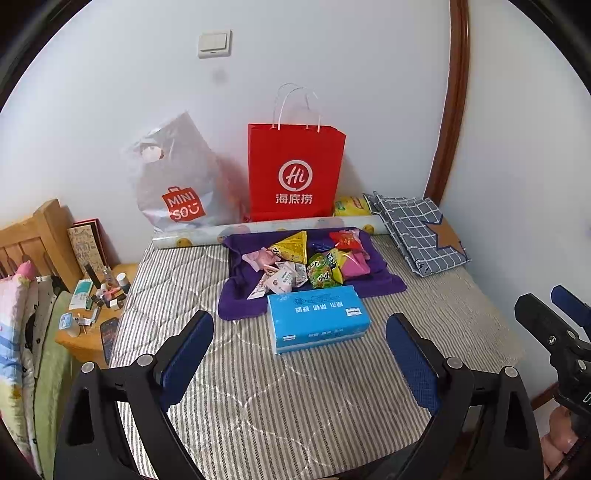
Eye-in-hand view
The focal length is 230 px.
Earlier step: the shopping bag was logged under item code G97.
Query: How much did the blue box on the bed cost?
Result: The photo doesn't show what the blue box cost, so I can't tell.
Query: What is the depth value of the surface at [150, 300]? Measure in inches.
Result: Approximately 15.2 inches.
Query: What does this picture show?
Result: A striped bed holds a purple cloth with colourful snack packets, a blue box and a red shopping bag, with a white plastic bag and a cluttered wooden nightstand at the left.
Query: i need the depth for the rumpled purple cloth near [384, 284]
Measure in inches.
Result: Approximately 17.6 inches.
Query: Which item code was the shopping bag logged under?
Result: The shopping bag was logged under item code G97.
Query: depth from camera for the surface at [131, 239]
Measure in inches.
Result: Approximately 25.6 inches.
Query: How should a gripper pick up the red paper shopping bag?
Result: Lift it gently by its handles.
